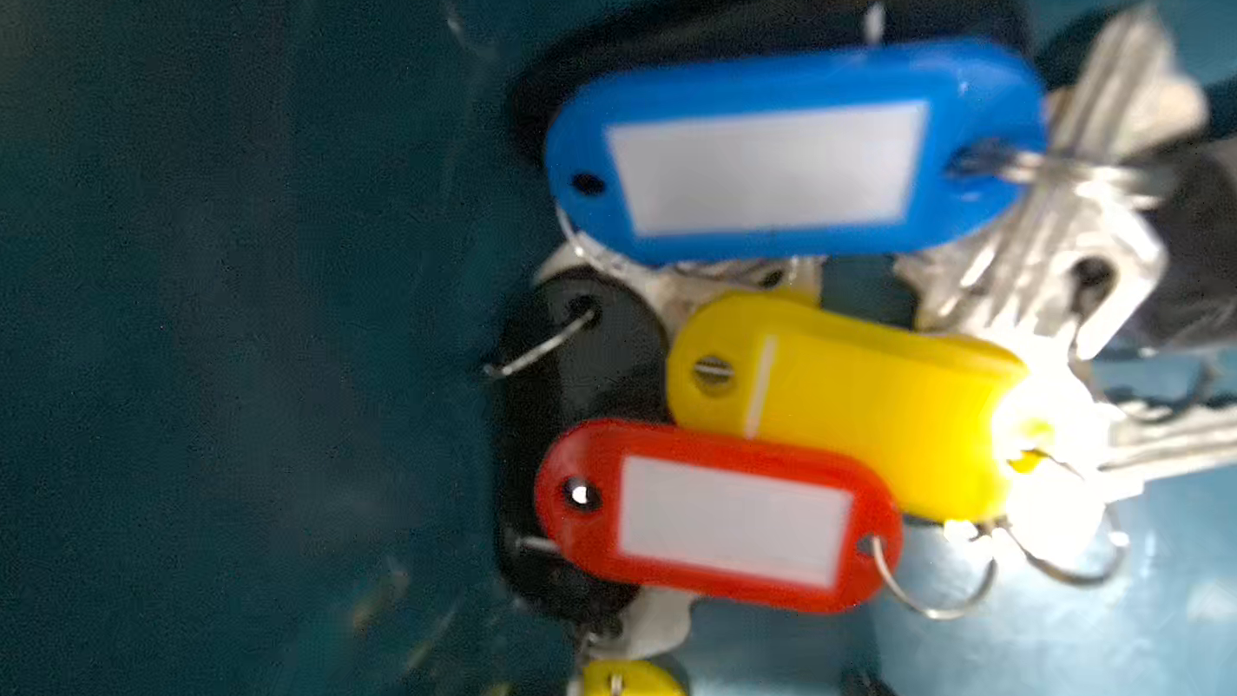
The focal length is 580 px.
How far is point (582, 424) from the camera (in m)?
0.072
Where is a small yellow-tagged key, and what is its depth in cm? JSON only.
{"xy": [782, 372], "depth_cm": 6.8}
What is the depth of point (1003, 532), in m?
0.081
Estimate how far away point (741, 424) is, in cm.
7.0
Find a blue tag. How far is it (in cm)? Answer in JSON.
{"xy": [776, 155], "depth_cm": 5.7}
